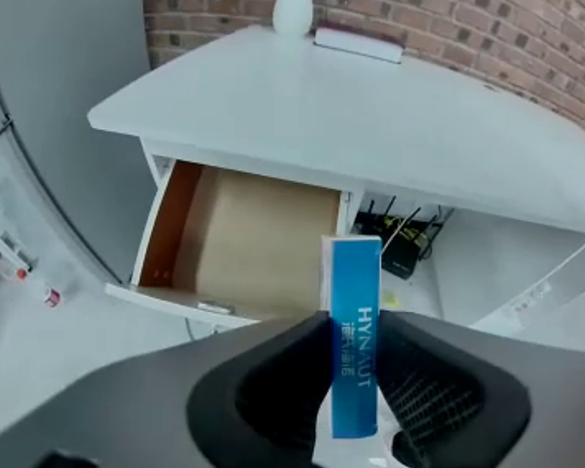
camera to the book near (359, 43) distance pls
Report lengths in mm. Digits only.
485

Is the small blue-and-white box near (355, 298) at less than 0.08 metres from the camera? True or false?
false

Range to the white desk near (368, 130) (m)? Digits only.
0.301

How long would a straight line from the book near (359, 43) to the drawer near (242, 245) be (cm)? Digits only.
54.8

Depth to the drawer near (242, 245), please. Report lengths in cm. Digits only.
49.8

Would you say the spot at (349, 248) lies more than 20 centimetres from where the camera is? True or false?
false

